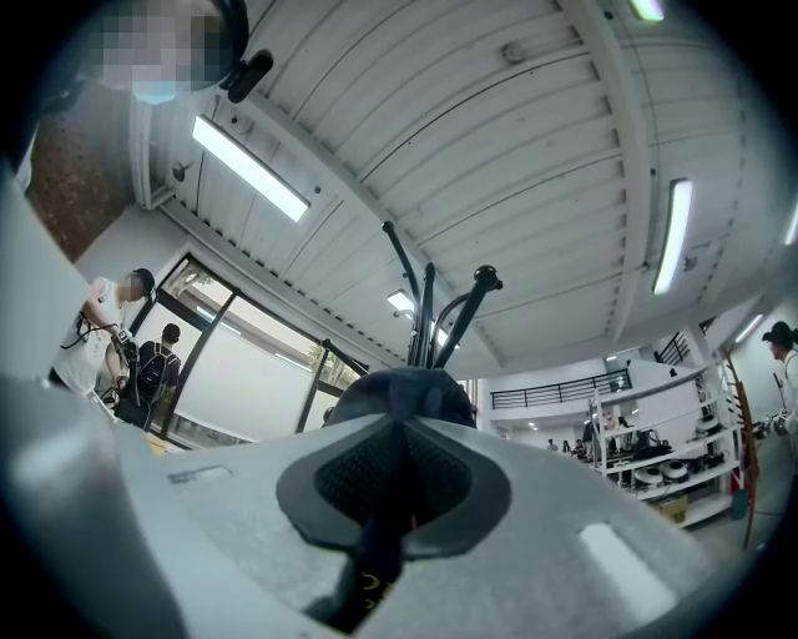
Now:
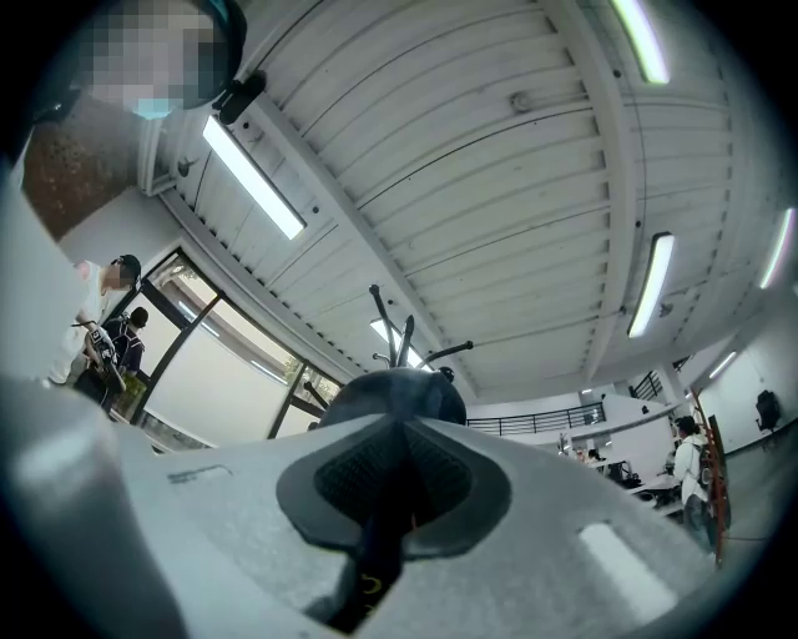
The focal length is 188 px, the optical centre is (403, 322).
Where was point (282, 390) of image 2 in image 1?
[308, 378]
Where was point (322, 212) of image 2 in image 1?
[325, 191]
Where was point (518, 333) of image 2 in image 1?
[539, 296]
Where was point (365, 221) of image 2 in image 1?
[370, 193]
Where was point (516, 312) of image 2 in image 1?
[537, 273]
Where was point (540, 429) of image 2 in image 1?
[566, 399]
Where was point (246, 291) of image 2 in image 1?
[260, 284]
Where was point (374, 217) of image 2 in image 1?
[378, 188]
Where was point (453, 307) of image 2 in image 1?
[470, 274]
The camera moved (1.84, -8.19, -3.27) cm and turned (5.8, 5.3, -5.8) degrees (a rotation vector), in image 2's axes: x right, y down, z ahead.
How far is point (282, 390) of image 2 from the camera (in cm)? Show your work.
Match in image 1: (308, 378)
Lens distortion: too large to triangulate
Depth ~ 254.4 cm
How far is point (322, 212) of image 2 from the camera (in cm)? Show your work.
Match in image 1: (325, 191)
Lens distortion: too large to triangulate
Depth ~ 138.2 cm
